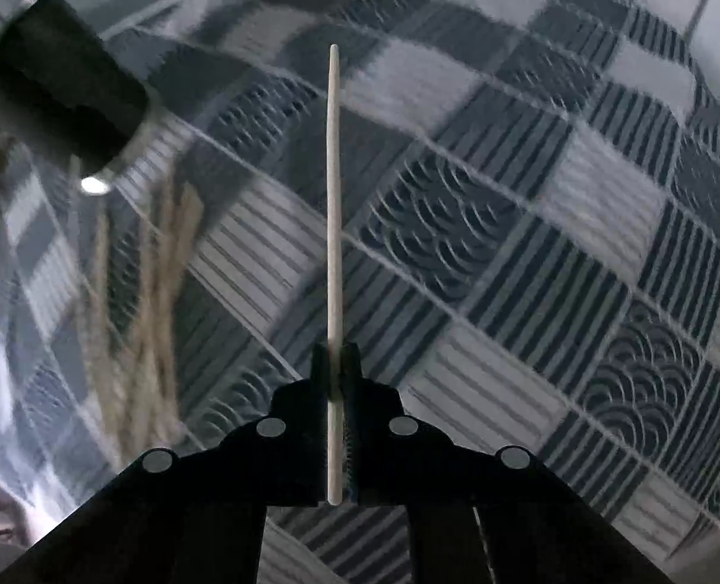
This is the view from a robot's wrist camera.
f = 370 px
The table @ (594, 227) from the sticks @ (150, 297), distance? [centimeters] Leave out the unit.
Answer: 28.7
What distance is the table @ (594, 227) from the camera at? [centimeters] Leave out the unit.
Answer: 18.0
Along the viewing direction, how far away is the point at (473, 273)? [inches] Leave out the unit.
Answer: 7.4
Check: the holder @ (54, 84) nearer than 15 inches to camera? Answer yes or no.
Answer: Yes.
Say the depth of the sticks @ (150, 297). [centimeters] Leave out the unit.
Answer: 22.0
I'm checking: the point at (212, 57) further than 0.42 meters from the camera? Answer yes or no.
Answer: No.
